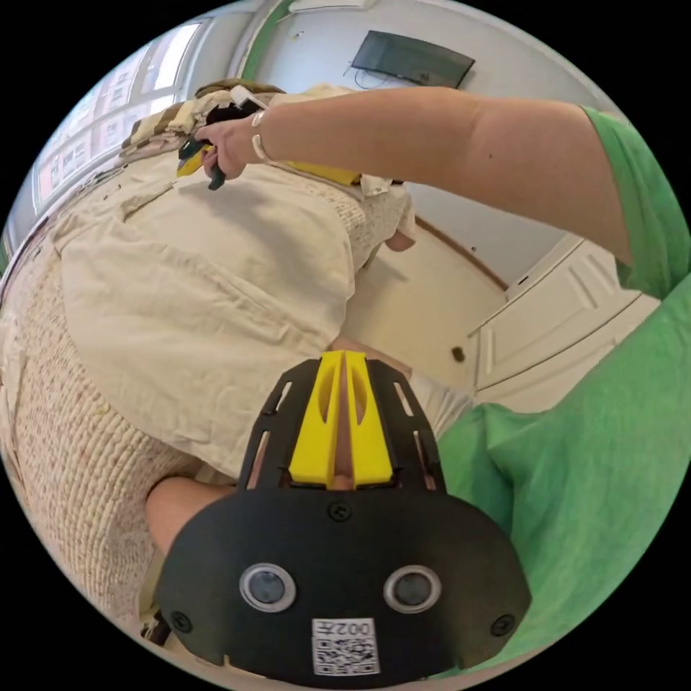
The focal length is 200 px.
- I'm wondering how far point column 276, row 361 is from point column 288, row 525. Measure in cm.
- The Euclidean distance from point column 288, row 525 to point column 276, row 361 measures 17.4 centimetres.
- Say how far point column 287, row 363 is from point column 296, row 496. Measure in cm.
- Straight-line distance, point column 287, row 363 to point column 296, row 496: 16.7 centimetres.
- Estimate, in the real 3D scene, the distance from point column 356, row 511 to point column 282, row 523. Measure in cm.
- Going straight from point column 356, row 511 to point column 282, row 523 covers 2.1 centimetres.
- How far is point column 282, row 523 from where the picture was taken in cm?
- Point column 282, row 523 appears at a camera distance of 4.1 centimetres.
